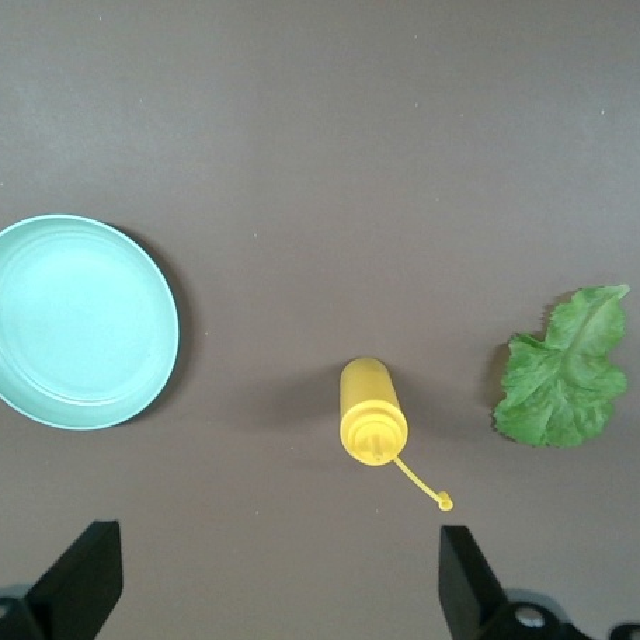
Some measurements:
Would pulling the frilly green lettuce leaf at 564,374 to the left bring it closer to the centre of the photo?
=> Yes.
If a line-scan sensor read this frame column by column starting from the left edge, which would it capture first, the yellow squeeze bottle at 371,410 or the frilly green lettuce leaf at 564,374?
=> The yellow squeeze bottle.
